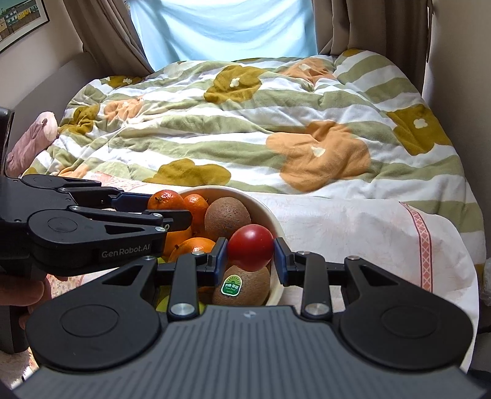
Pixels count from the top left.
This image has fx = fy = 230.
**Question:** which one is more distant the red tomato or the white bowl
**Answer:** white bowl

**Question:** Could you tell me the width of the red tomato? [centimeters]
**Answer:** 2.8

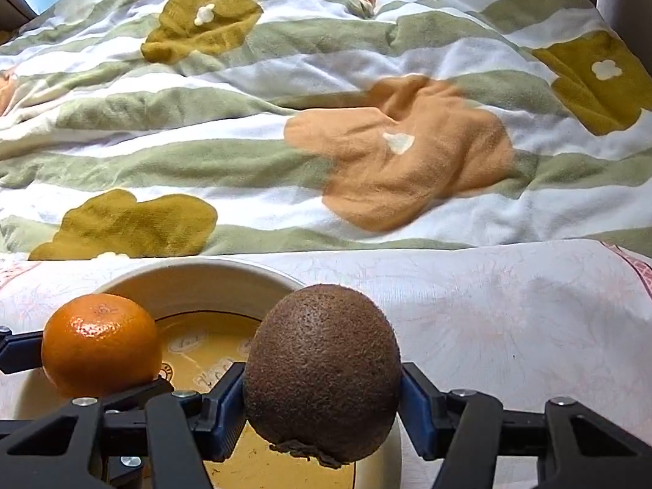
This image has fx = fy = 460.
**Question:** which one is more distant the stickered kiwi or the cloth seen at column 647, row 342
**Answer:** cloth

**Question:** Could you tell me the width of the stickered kiwi? [centimeters]
**Answer:** 4.3

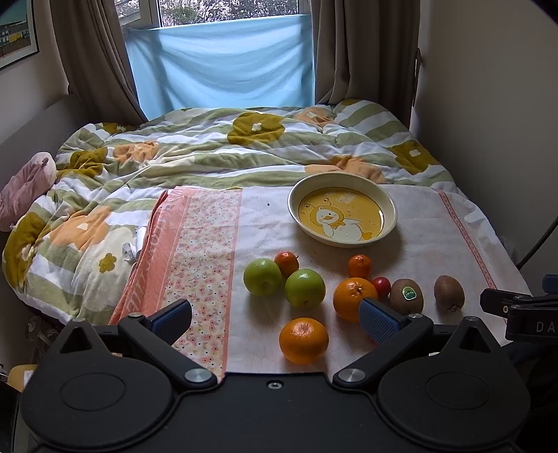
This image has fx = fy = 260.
**Question:** which one is more distant the cream bowl or the striped flowered quilt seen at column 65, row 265
**Answer:** striped flowered quilt

